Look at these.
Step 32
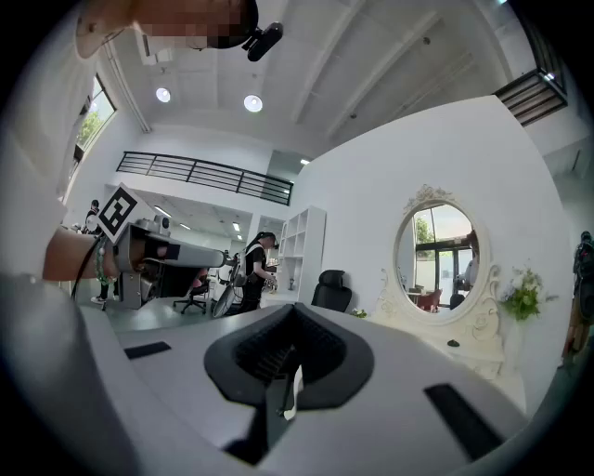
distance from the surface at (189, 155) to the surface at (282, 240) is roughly 4.29 meters
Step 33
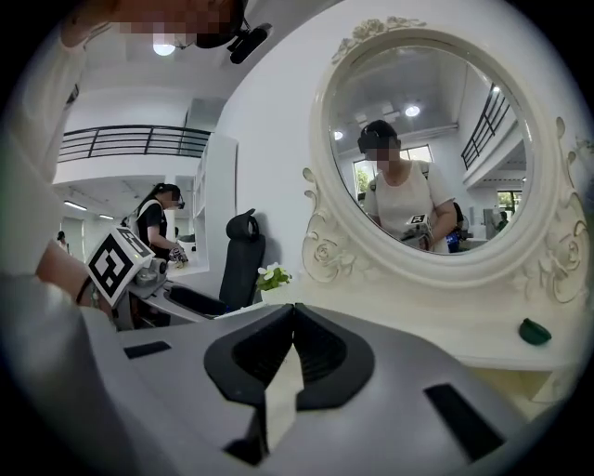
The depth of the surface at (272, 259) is 0.70 meters.
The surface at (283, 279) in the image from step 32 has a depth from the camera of 2.16 meters.
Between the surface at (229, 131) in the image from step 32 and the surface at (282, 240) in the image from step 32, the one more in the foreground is the surface at (282, 240) in the image from step 32.
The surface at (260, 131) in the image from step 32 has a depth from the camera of 4.02 meters.
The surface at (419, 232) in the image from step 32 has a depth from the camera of 0.67 meters.
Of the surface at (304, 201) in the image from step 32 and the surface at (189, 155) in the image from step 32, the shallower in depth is the surface at (304, 201) in the image from step 32.
